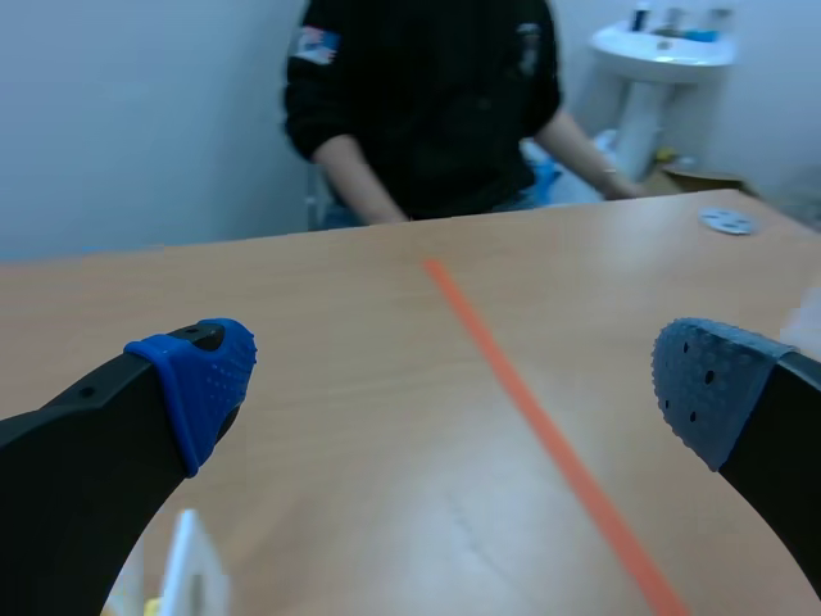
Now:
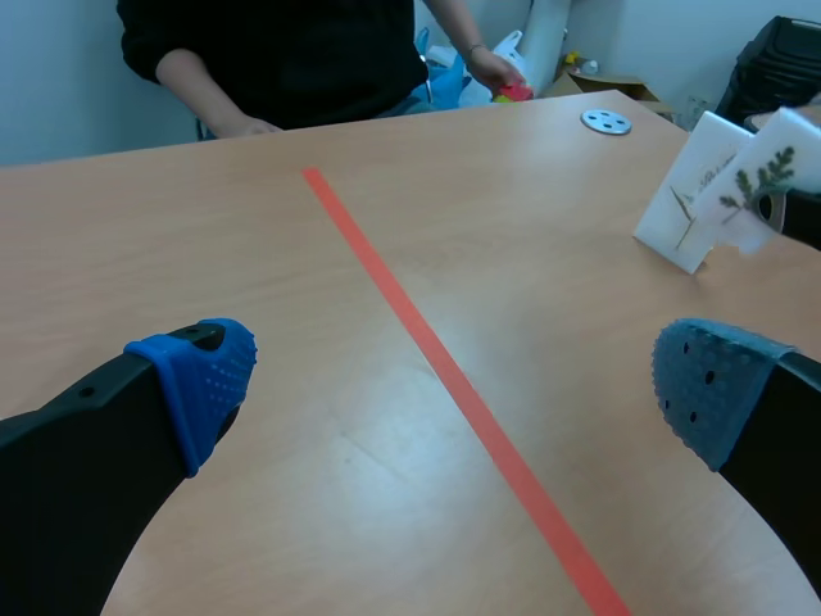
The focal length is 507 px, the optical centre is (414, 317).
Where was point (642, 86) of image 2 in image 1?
[742, 183]
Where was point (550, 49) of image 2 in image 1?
[644, 146]
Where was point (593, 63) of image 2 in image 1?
[687, 159]
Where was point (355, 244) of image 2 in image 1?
[476, 335]
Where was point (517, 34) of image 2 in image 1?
[612, 133]
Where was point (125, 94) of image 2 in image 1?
[256, 183]
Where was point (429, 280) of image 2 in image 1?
[551, 376]
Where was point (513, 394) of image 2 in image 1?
[651, 511]
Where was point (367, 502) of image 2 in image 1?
out of view
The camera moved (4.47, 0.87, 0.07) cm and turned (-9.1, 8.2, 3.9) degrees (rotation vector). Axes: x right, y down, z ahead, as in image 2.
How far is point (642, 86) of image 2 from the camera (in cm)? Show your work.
Match in image 1: (742, 183)
Lens distortion: small
Without the rotation = (742, 183) rotated by (9.1, -8.2, -3.9) degrees = (650, 87)
Disparity in x = 650 - 642 = 8 px, too small to triangulate
Estimated depth ~ 241.0 cm
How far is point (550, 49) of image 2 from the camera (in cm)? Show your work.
Match in image 1: (644, 146)
Lens distortion: small
Without the rotation = (644, 146) rotated by (9.1, -8.2, -3.9) degrees = (559, 49)
Disparity in x = 559 - 550 = 9 px, too small to triangulate
Estimated depth ~ 239.0 cm
